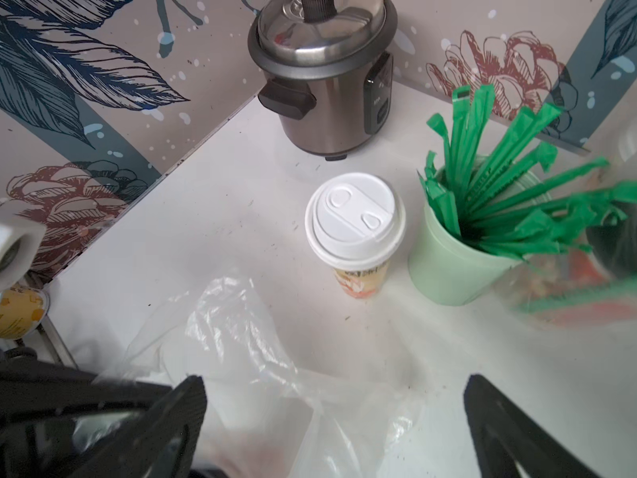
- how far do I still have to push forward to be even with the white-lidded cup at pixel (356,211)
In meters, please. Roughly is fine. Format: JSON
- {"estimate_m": 0.15}
